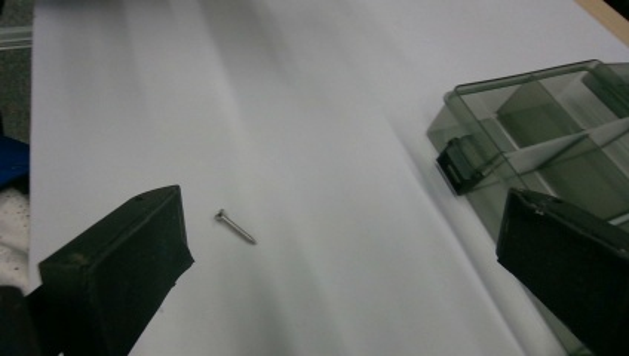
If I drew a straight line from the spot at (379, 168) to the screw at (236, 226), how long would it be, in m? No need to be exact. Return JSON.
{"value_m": 0.09}

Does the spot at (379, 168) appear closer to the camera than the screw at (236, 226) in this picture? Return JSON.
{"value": false}

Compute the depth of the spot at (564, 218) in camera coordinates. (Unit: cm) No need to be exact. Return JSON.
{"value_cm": 7}

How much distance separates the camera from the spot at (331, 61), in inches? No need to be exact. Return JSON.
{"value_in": 9}

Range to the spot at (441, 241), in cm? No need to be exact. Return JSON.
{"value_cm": 18}

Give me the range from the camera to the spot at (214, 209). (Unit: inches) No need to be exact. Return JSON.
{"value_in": 7}

